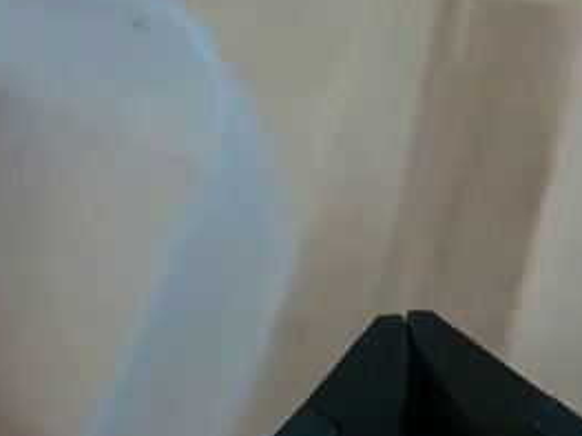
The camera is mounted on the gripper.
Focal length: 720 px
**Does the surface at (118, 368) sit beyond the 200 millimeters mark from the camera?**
No

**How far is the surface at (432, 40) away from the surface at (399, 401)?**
96 millimeters

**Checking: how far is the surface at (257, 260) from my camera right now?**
149 millimeters

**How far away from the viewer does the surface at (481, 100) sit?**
144 millimeters

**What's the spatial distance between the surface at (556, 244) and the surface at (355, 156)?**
44 millimeters

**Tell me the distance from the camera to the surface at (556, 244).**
134 millimeters

